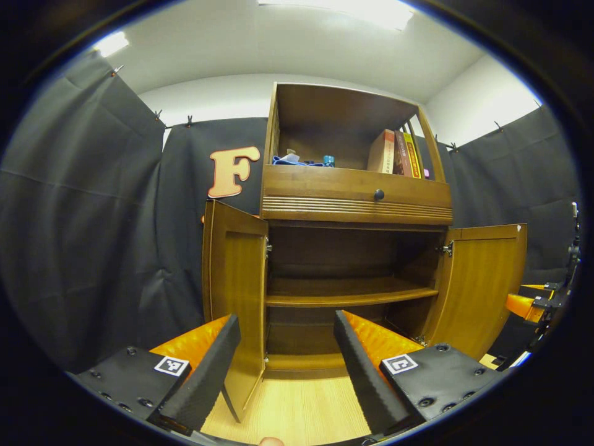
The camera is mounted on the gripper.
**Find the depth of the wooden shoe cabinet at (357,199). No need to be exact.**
480 millimeters

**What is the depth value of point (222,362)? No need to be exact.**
85 millimeters

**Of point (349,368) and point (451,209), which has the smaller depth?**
Point (349,368)

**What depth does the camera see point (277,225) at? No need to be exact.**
467 millimeters

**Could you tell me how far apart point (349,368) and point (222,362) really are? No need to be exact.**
78 millimeters

